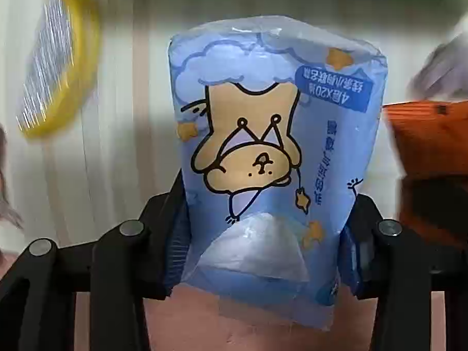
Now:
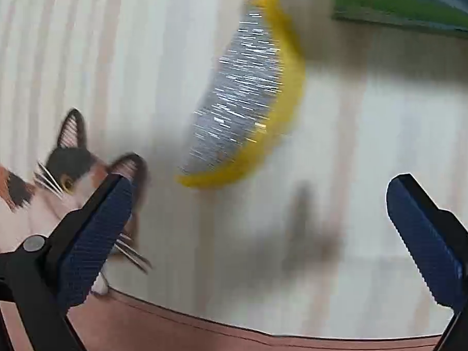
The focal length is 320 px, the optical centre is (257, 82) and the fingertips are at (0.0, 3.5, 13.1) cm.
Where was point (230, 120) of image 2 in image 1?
[45, 80]
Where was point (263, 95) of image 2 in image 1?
[63, 58]
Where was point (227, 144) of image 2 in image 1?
[45, 99]
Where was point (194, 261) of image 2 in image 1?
[46, 206]
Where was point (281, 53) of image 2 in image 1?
[72, 23]
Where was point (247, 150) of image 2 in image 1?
[59, 101]
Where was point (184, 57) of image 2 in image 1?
[16, 38]
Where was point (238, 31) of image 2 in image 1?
[48, 10]
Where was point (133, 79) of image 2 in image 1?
out of view
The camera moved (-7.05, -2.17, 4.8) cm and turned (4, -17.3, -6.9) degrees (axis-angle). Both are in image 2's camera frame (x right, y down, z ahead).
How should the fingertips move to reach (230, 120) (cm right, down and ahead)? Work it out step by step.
In image 1: (45, 80)
Lens distortion: too large to triangulate
Estimated depth ~ 18.5 cm
Right of the camera = (x - centre x) * depth / focal length = (230 - 257) * 18.5 / 320 = -1.6 cm
Down from the camera = (y - centre y) * depth / focal length = (120 - 82) * 18.5 / 320 = 2.2 cm
Offset = (right, down, depth) - fingertips = (-1.6, 2.2, 18.5) - (0.0, 3.5, 13.1) = (-1.6, -1.3, 5.4) cm
Would the fingertips close on that exact spot? no
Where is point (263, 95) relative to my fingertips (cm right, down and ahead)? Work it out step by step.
In image 1: (63, 58)
Lens distortion: too large to triangulate
Estimated depth ~ 18.0 cm
Right of the camera = (x - centre x) * depth / focal length = (263 - 257) * 18.0 / 320 = 0.3 cm
Down from the camera = (y - centre y) * depth / focal length = (95 - 82) * 18.0 / 320 = 0.7 cm
Offset = (right, down, depth) - fingertips = (0.3, 0.7, 18.0) - (0.0, 3.5, 13.1) = (0.3, -2.8, 4.9) cm
Would the fingertips close on that exact spot? no
